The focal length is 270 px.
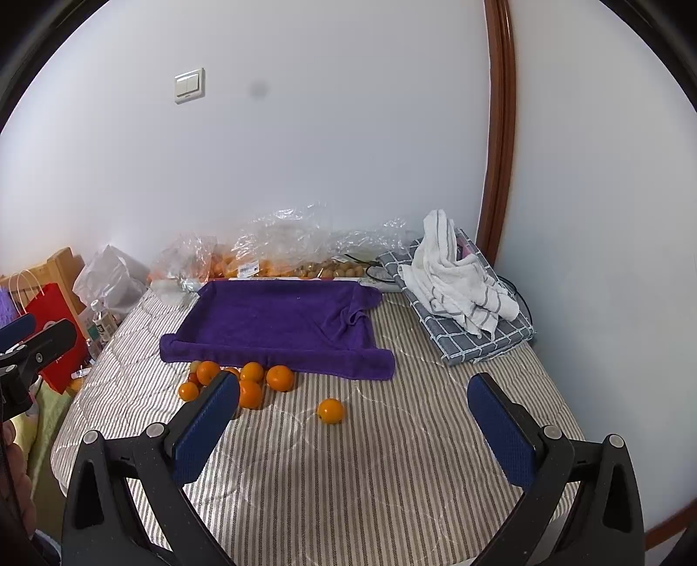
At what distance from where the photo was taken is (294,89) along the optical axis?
472 millimetres

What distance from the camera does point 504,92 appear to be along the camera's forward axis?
45.3cm

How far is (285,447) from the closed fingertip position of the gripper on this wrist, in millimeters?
240

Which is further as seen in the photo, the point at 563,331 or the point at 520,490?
the point at 563,331

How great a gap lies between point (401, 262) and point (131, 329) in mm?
633

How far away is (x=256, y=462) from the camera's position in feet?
0.88

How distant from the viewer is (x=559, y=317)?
445 millimetres

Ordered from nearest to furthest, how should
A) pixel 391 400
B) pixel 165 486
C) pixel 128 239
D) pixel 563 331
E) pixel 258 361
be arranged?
pixel 165 486
pixel 391 400
pixel 258 361
pixel 563 331
pixel 128 239

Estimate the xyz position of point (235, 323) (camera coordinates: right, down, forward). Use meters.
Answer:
(-0.227, 0.052, 0.480)

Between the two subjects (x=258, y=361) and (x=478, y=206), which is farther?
(x=478, y=206)

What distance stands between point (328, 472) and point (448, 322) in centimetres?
32.0

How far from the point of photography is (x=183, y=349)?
0.38 metres

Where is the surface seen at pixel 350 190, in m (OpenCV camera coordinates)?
(-0.007, -0.260, 0.624)

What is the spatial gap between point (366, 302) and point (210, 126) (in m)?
0.57

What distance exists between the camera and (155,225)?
0.61 metres

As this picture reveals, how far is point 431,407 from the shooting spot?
13.75 inches

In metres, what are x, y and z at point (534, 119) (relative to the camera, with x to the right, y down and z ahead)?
(0.425, -0.414, 0.416)

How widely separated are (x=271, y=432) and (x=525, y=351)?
1.532 feet

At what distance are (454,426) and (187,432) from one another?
13.56 inches

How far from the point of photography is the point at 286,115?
50.6cm

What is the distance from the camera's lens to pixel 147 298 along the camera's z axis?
54.5 cm

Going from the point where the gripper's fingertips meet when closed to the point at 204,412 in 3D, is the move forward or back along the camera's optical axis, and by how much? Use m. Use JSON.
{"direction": "back", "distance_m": 0.053}

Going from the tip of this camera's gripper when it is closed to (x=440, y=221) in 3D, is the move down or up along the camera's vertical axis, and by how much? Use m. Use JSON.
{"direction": "up", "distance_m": 0.185}

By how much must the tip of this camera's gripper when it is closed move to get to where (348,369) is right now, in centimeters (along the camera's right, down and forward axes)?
(-0.8, 7.3, 26.0)

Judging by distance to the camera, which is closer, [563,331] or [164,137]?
[563,331]

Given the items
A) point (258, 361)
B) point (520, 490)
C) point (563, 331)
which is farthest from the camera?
point (563, 331)

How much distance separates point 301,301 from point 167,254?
0.38m
